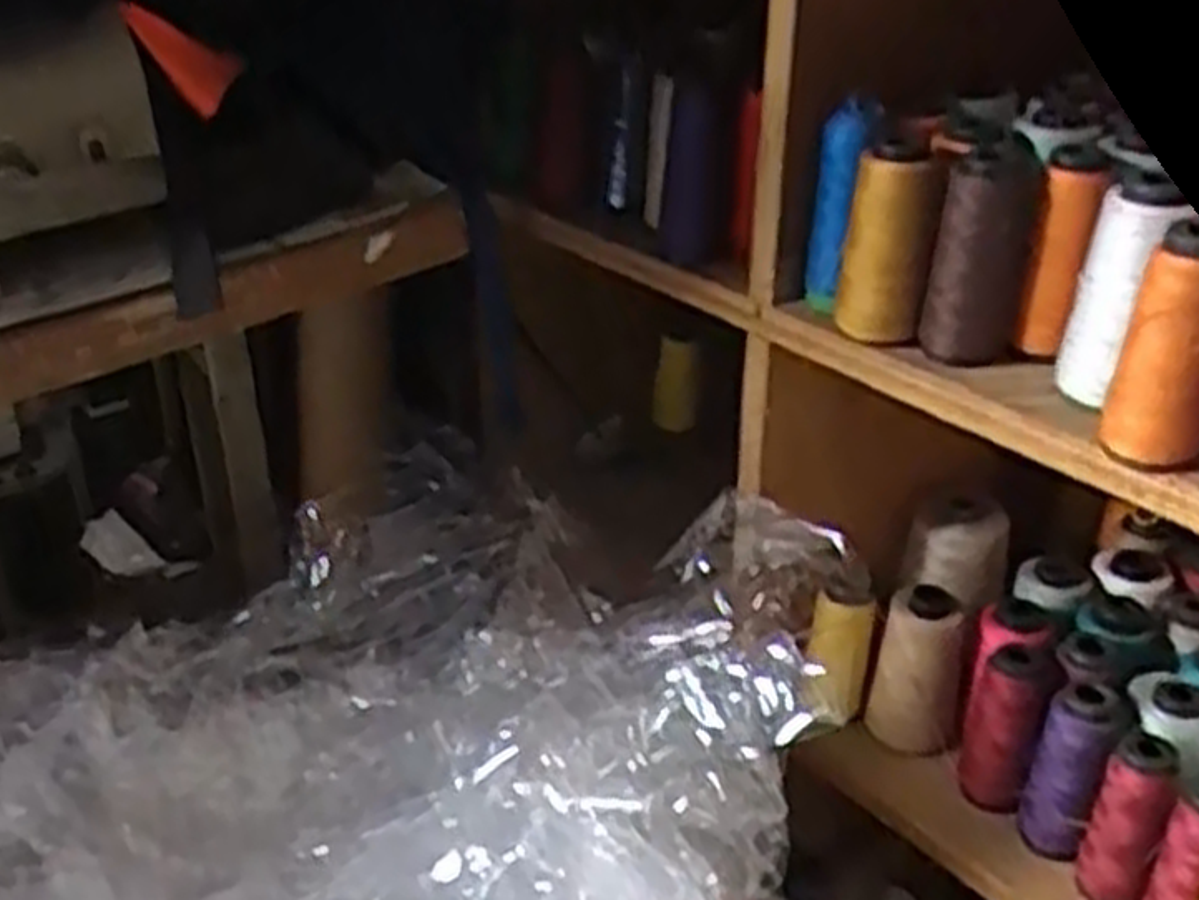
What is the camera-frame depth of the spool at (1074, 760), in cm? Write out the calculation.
Opposite edges: (1105, 685), (1033, 852)
Actual size across the view ≈ 11.1 cm
Size in the image = √((1105 - 1033)² + (852 - 685)²) = 182 px
Focal length ≈ 1290 px
Distance = focal length × actual size / size in the image = 1290 × 11.1 / 182 = 78.7 cm
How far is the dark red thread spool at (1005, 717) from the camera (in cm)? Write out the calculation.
Opposite edges: (1032, 646), (973, 805)
Actual size across the view ≈ 10.8 cm
Size in the image = √((1032 - 973)² + (805 - 646)²) = 170 px
Distance = focal length × actual size / size in the image = 1290 × 10.8 / 170 = 82.0 cm
